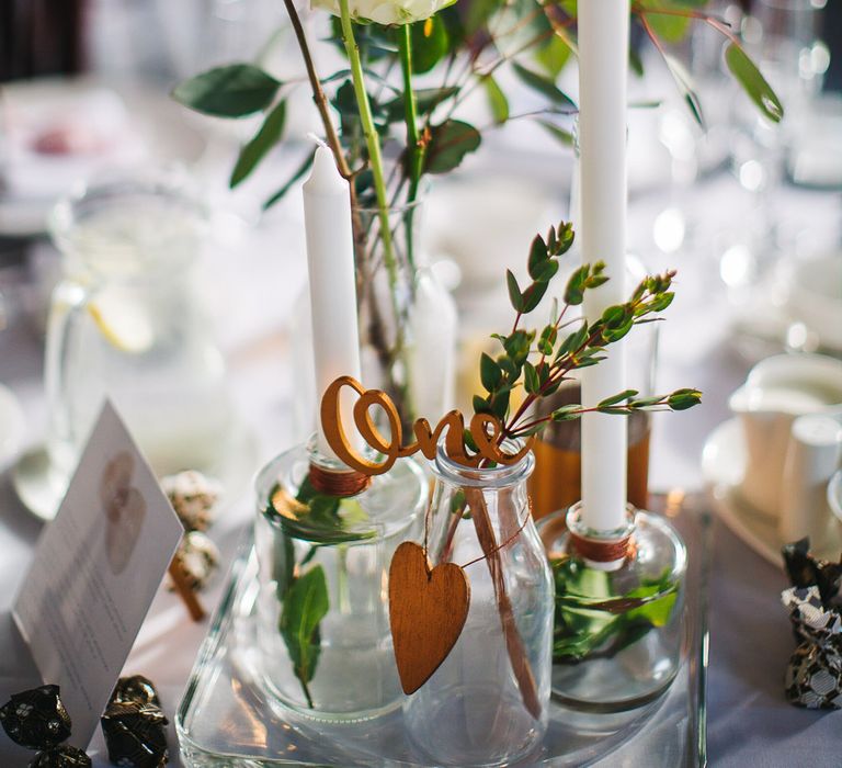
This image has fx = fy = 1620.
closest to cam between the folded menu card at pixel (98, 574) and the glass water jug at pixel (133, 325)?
The folded menu card
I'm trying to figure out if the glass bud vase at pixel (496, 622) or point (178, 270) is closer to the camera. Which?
The glass bud vase at pixel (496, 622)
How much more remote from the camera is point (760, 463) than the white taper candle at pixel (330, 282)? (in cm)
20.6cm
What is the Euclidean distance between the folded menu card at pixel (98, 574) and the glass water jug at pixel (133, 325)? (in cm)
21.0cm
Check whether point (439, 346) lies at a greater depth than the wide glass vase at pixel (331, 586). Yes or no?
Yes
